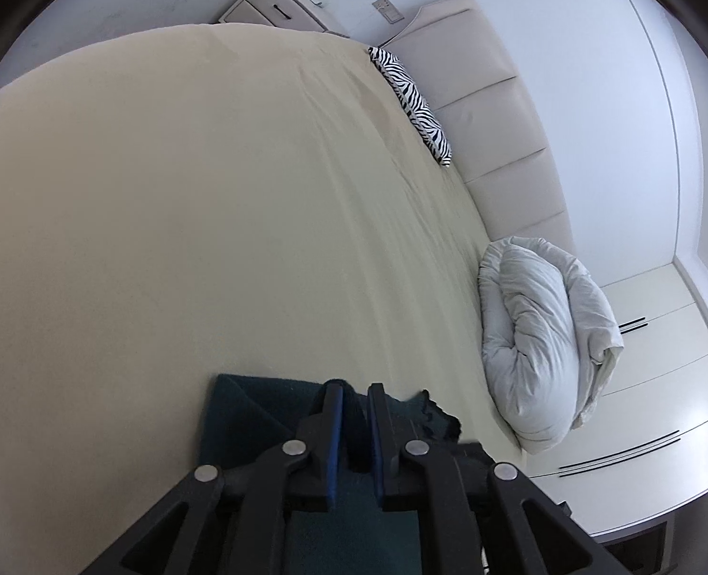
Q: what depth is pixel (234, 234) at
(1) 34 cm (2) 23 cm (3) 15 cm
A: 3
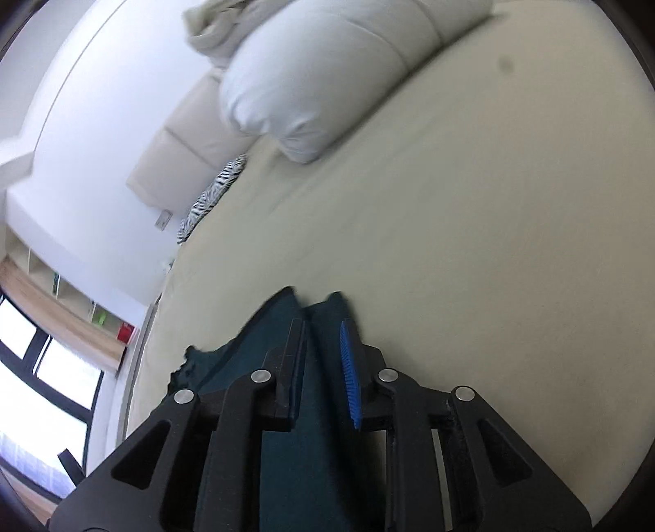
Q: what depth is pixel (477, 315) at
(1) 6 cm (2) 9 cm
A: 2
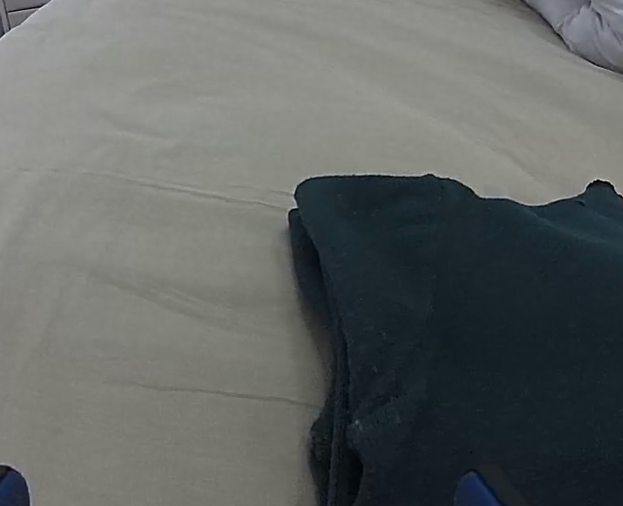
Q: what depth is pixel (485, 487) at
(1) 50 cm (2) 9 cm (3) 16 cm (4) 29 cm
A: 2
